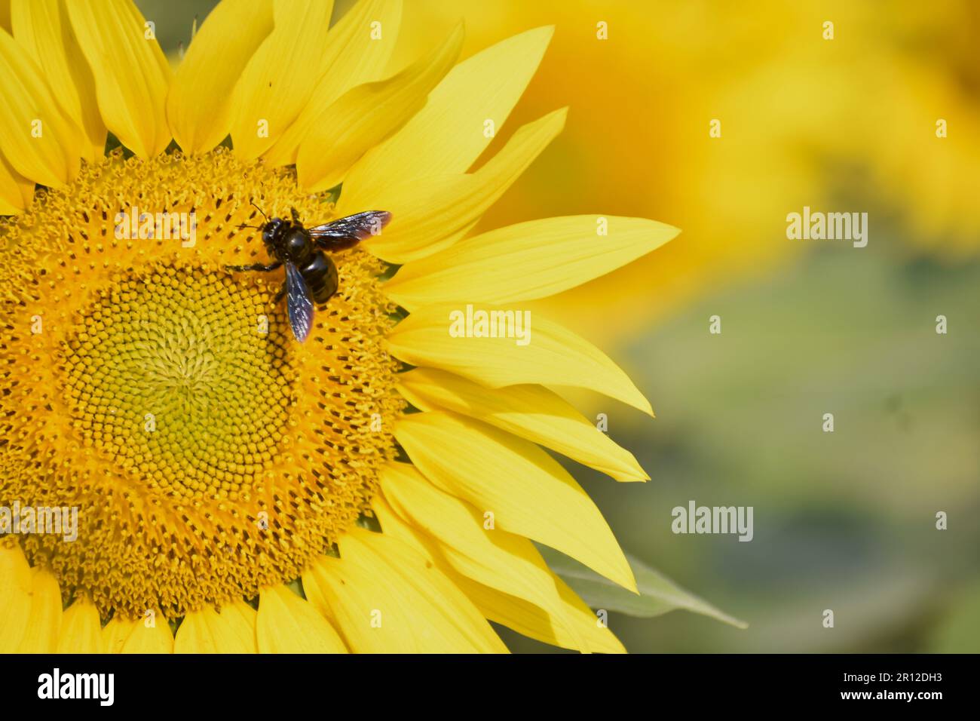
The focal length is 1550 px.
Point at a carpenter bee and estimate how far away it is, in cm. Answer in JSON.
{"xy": [310, 258], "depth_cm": 31.3}
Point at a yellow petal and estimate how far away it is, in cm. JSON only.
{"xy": [526, 259], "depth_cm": 33.2}
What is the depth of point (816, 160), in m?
0.41
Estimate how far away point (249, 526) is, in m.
0.33
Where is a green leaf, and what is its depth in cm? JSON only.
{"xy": [628, 601], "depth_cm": 34.9}
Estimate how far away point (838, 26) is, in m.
0.41
